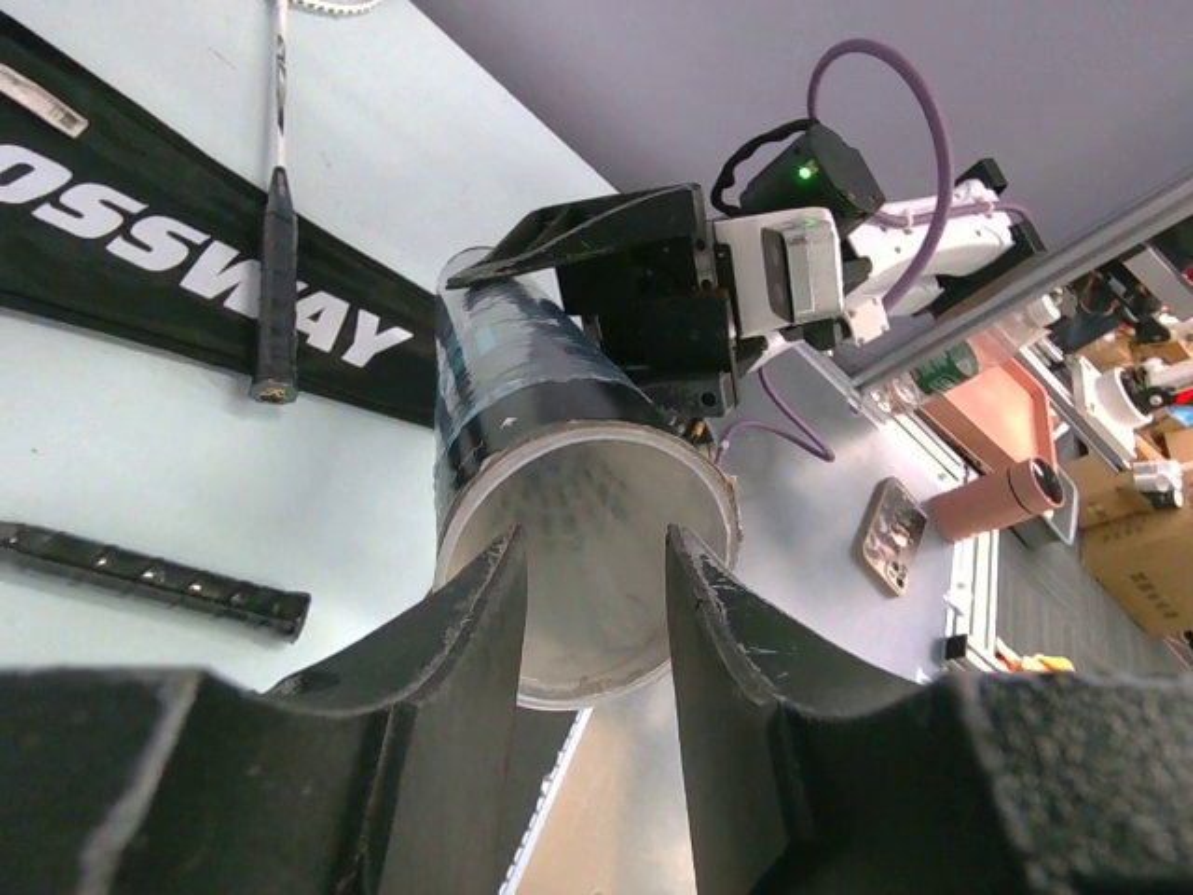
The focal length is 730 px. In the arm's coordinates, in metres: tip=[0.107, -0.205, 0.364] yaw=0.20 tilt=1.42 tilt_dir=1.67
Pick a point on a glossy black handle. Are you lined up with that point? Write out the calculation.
Glossy black handle: at (168, 582)
Where the gripper would land if lowered straight down: (262, 741)
Offset right in the picture ≈ -0.069 m
Offset up in the picture ≈ 0.076 m
Picture right, in the arm's axes = (cos(yaw), sin(yaw)) = (cos(0.20), sin(0.20)) = (0.980, 0.199)
Picture up, in the arm's axes = (-sin(yaw), cos(yaw)) = (-0.199, 0.980)
Move = offset right * picture right + offset up * picture up = -0.069 * (0.980, 0.199) + 0.076 * (-0.199, 0.980) = (-0.083, 0.061) m
New position = tip + move = (0.107, -0.205) + (-0.083, 0.061) = (0.024, -0.144) m
Length of the move = sqrt((-0.083)^2 + 0.061^2) = 0.103 m
Lined up (within 0.02 m)? 0.103 >= 0.02, so no
